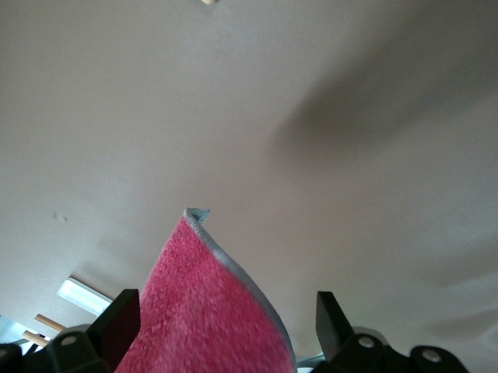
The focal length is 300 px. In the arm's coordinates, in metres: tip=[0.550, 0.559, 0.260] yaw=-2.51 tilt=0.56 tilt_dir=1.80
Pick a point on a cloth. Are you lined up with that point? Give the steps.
Cloth: at (194, 310)
Where the gripper would land: (231, 297)
Error right in the image ≈ -0.019 m
Error up in the image ≈ -0.009 m
Image right, in the arm's axes = (cos(yaw), sin(yaw)) = (cos(-2.51), sin(-2.51)) = (-0.807, -0.590)
Image up, in the arm's axes = (-sin(yaw), cos(yaw)) = (0.590, -0.807)
Move = error right * image right + error up * image up = -0.019 * (-0.807, -0.590) + (-0.009) * (0.590, -0.807) = (0.010, 0.018) m
Goal = tip + move = (0.550, 0.559) + (0.010, 0.018) = (0.560, 0.577) m
Length of the move = sqrt(0.010^2 + 0.018^2) = 0.021 m
Lined up (within 0.02 m)? 0.021 >= 0.02, so no
